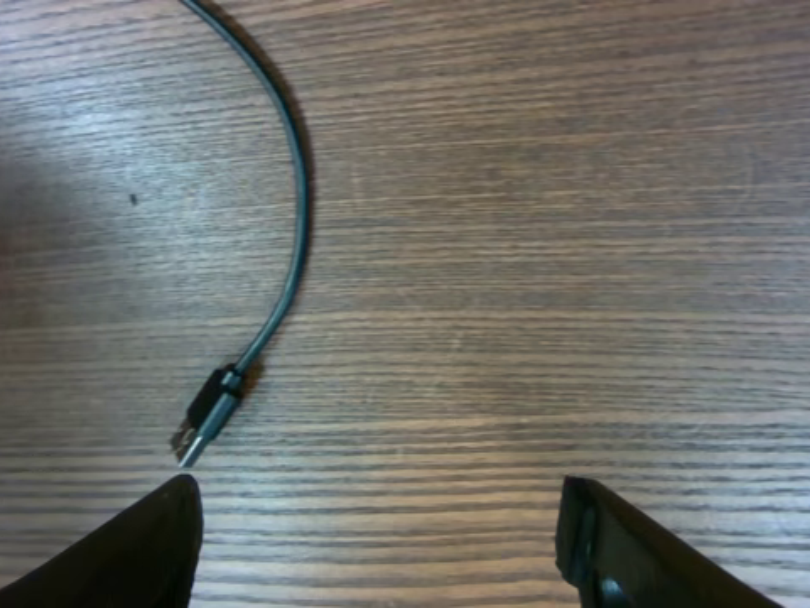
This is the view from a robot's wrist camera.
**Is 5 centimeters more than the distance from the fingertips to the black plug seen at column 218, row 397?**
No

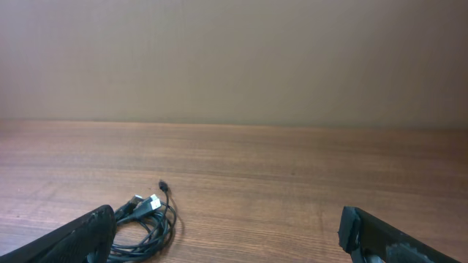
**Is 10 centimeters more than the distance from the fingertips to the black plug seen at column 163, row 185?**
No

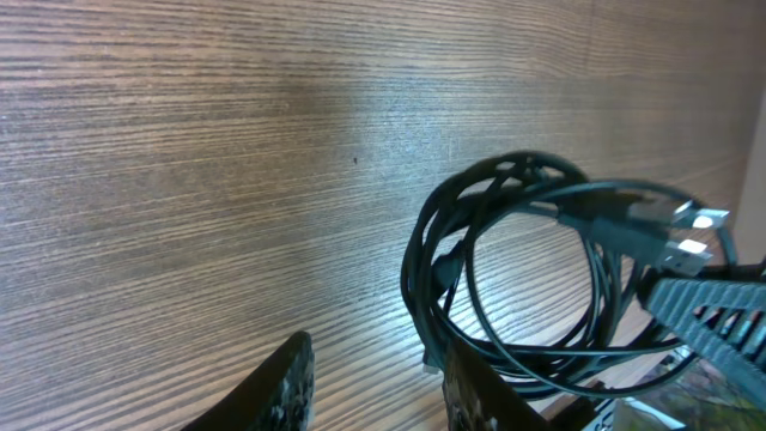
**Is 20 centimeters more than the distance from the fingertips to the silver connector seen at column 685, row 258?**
Yes

